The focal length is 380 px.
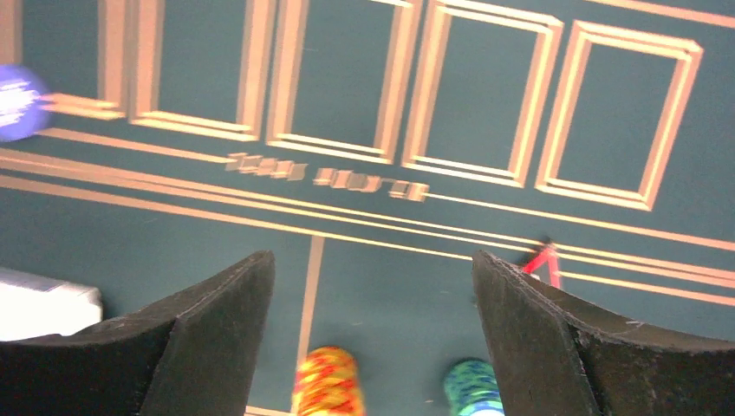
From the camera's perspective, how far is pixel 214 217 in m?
0.264

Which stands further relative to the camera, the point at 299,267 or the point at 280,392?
the point at 280,392

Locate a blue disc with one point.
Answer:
[13,102]

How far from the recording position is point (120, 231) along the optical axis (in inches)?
10.52

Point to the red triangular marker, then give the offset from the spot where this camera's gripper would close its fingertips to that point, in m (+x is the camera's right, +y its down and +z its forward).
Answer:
(544, 259), offset (0.121, 0.006, 0.114)

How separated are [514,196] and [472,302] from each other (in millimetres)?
81

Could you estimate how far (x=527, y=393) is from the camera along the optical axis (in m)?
0.098

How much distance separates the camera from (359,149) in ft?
0.831

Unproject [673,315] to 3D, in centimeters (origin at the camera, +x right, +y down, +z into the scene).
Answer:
(22.0, 7.5, 27.3)

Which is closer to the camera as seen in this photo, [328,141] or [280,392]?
[328,141]

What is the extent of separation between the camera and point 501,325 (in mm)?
117

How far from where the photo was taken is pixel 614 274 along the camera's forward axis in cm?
26.8

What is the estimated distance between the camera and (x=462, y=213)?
26.1 centimetres

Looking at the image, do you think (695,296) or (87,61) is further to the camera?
(695,296)

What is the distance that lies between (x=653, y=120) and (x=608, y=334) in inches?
9.43

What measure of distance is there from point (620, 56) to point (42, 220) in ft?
1.346

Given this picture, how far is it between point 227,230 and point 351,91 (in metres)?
0.130

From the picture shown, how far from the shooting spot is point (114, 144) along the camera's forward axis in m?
0.255

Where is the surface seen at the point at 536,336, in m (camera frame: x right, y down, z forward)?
(0.040, 0.031, 0.093)
